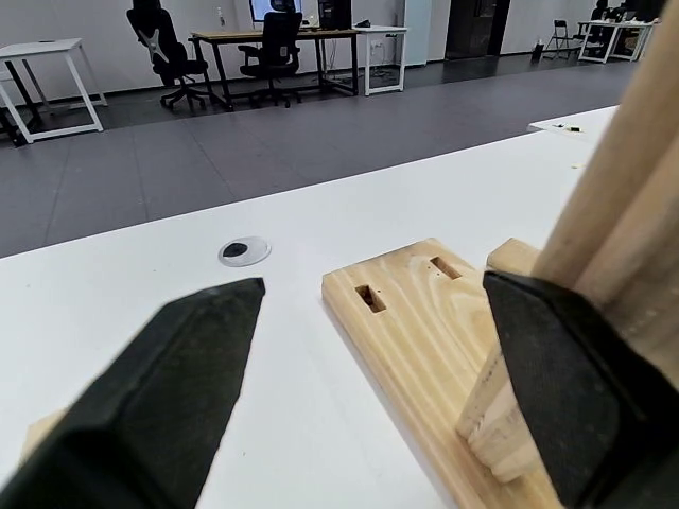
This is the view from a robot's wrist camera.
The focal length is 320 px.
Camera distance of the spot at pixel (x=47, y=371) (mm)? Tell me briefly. The spot at pixel (x=47, y=371) has a depth from the camera of 268 millimetres.
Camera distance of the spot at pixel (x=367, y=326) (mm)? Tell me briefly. The spot at pixel (x=367, y=326) has a depth from the camera of 260 millimetres.
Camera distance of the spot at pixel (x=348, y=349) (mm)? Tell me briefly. The spot at pixel (x=348, y=349) has a depth from the camera of 275 millimetres.
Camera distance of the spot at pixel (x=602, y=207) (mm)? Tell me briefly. The spot at pixel (x=602, y=207) has a depth from the camera of 77 millimetres.
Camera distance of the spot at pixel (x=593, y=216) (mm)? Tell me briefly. The spot at pixel (x=593, y=216) has a depth from the camera of 78 millimetres.
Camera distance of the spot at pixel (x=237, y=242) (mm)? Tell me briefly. The spot at pixel (x=237, y=242) has a depth from the camera of 408 millimetres.
